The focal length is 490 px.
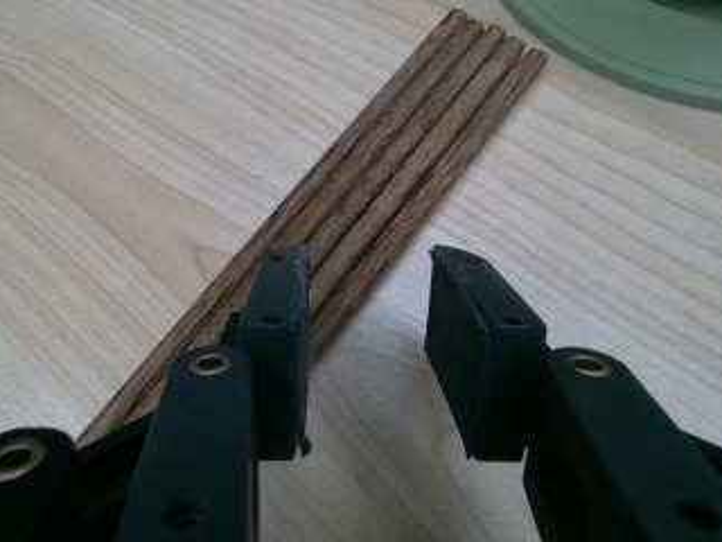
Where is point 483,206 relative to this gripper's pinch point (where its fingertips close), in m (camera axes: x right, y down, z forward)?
(0.032, -0.024, 0.024)

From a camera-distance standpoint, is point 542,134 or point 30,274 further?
point 542,134

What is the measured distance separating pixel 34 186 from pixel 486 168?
13.2cm

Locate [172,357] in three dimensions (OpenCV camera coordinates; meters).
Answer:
(-0.045, 0.021, 0.113)

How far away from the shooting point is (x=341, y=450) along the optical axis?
10.5cm

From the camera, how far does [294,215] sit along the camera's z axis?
0.130 metres

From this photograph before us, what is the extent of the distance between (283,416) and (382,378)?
43mm

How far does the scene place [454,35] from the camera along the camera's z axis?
0.164 meters

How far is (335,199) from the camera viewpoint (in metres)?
0.132

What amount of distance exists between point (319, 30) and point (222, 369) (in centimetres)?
14.5

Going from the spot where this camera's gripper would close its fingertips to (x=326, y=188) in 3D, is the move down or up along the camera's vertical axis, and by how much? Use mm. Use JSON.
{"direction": "up", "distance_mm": 29}

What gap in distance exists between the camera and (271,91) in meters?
0.158

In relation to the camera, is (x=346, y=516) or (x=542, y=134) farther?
(x=542, y=134)

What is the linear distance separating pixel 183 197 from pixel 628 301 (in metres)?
0.120

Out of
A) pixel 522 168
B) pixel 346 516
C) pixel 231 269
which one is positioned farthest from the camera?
pixel 522 168

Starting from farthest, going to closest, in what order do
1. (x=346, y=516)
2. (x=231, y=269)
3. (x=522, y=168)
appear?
(x=522, y=168) > (x=231, y=269) > (x=346, y=516)

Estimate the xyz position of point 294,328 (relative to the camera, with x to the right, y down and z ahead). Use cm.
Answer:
(-1.0, 0.8, 7.2)

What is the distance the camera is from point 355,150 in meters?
0.141

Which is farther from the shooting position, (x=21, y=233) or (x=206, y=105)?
(x=206, y=105)

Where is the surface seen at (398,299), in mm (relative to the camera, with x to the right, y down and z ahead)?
(9, 7, 123)

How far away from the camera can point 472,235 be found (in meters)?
0.132

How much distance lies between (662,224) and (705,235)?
0.035ft

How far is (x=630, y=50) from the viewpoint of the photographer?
161mm

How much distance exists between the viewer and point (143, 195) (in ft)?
0.450

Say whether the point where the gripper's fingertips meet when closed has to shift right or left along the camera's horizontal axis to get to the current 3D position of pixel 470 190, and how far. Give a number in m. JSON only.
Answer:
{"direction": "right", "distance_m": 0.028}

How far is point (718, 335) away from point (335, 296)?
9.0 cm

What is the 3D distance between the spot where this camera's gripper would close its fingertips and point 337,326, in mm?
12
